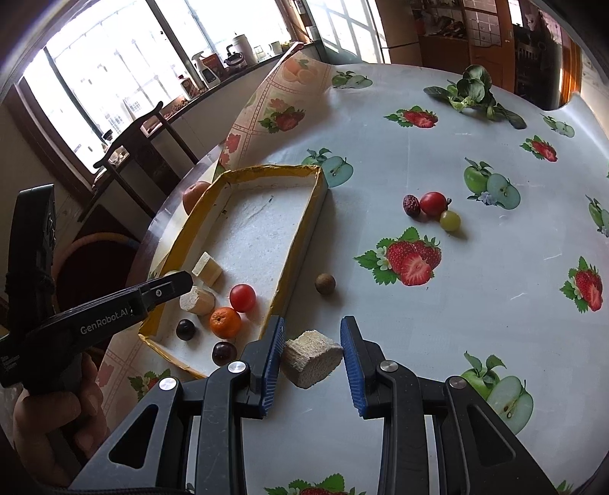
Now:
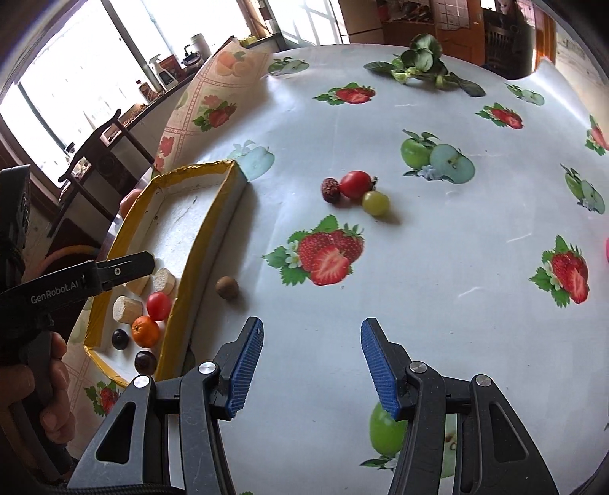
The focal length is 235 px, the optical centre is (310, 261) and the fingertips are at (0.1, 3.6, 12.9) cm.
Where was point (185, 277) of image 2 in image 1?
[286, 272]
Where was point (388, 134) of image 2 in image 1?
[452, 160]
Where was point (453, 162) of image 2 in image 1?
[504, 191]
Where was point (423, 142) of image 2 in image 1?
[481, 171]
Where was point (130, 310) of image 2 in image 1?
[204, 300]
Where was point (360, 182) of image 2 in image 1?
[438, 202]
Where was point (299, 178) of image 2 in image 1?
[378, 191]
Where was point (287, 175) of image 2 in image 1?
[366, 186]
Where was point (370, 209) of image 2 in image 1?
[446, 225]
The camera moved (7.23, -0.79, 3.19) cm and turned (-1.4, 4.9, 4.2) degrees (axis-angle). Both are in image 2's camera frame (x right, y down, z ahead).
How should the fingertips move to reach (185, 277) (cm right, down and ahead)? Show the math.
In image 1: (286, 272)
Lens distortion: too large to triangulate
Estimated depth ≈ 19.6 cm
Right of the camera ≈ -11.6 cm
Down from the camera ≈ 1.5 cm
From the fingertips = (right, down, depth) - fingertips = (-11.6, 1.5, 19.6) - (0.1, 3.6, 12.9) = (-11.7, -2.1, 6.7) cm
Between the fingers? no
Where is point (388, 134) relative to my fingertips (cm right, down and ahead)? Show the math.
In image 1: (452, 160)
Lens distortion: too large to triangulate
Estimated depth ≈ 24.8 cm
Right of the camera ≈ 9.6 cm
Down from the camera ≈ -15.7 cm
From the fingertips = (right, down, depth) - fingertips = (9.6, -15.7, 24.8) - (0.1, 3.6, 12.9) = (9.5, -19.3, 11.9) cm
Between the fingers? no
